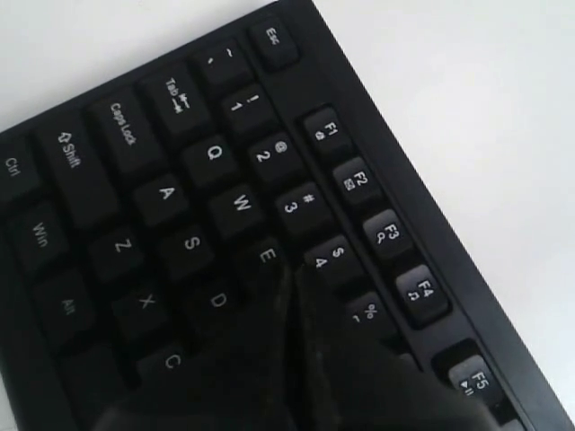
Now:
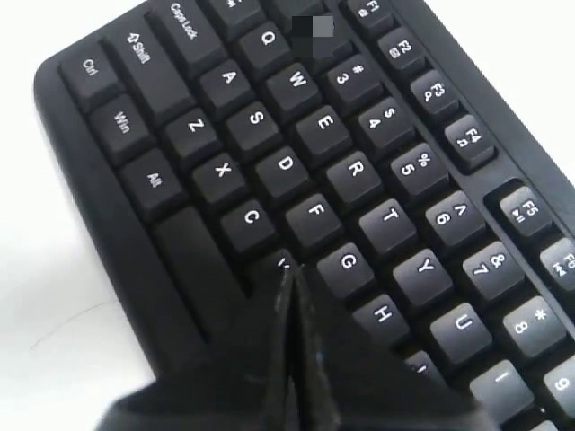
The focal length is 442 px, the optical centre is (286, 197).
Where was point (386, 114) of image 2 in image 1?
[334, 253]
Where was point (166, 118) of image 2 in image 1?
[90, 234]
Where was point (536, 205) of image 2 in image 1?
[487, 377]
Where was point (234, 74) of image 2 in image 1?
[172, 190]
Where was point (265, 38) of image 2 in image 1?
[211, 152]
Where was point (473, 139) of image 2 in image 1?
[426, 293]
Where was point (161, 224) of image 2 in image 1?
[70, 360]
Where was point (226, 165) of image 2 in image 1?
[151, 297]
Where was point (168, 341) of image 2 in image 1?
out of view
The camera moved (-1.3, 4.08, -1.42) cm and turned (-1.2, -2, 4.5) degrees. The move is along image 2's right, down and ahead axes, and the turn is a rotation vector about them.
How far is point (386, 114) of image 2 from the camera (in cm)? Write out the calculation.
Match in image 1: (334, 253)
Lens distortion: small
With the camera's turn undone = (334, 253) rotated by (1.2, 2, -4.5) degrees = (353, 239)
Disparity in y = 239 − 114 = 125 px
Pixels from centre = 239 − 197 = 42 px
Depth = (focal length × move down − pixels from centre × move ahead) / disparity = (442 × 4.08 − 42 × (-1.42)) / 125 = (1803.36 − (-59.64)) / 125 = 1863 / 125 = 14.9 cm
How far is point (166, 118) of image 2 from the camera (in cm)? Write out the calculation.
Match in image 1: (90, 234)
Lens distortion: small
With the camera's turn undone = (90, 234) rotated by (1.2, 2, -4.5) degrees = (112, 239)
Disparity in y = 239 − 118 = 121 px
Pixels from centre = 239 − 197 = 42 px
Depth = (focal length × move down − pixels from centre × move ahead) / disparity = (442 × 4.08 − 42 × (-1.42)) / 121 = (1803.36 − (-59.64)) / 121 = 1863 / 121 = 15.4 cm
